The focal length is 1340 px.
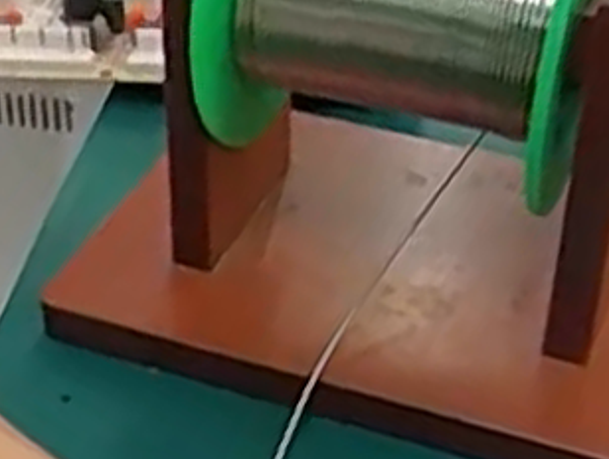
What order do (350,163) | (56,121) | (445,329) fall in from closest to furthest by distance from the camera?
1. (445,329)
2. (350,163)
3. (56,121)

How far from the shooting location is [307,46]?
277mm

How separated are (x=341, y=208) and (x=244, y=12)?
6.7cm

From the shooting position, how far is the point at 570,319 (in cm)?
26.7

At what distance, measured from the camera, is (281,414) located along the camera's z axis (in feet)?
0.927

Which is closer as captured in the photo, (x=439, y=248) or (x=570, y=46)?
(x=570, y=46)

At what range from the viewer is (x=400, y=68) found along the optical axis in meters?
0.269

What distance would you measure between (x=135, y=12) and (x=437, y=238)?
0.429 feet

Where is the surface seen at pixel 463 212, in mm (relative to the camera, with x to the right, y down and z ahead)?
(39, -4, 324)

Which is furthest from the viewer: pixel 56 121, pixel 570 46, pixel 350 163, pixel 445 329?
pixel 56 121

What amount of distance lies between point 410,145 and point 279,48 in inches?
2.98

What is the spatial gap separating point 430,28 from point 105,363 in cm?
10.3

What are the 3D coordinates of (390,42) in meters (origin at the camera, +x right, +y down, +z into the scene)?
(0.017, -0.037, 0.270)

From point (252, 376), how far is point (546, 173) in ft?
0.243

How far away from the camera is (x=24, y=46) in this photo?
0.384 m

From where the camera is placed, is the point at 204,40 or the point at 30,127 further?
the point at 30,127

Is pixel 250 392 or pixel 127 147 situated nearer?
pixel 250 392

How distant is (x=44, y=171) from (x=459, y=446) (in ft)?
2.189

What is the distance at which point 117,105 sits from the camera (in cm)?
37.6

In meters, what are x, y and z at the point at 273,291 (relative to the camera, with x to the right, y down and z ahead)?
(-0.007, 0.014, 0.303)

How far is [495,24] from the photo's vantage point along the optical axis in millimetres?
262

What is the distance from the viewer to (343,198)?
332mm

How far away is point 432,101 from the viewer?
0.273 meters
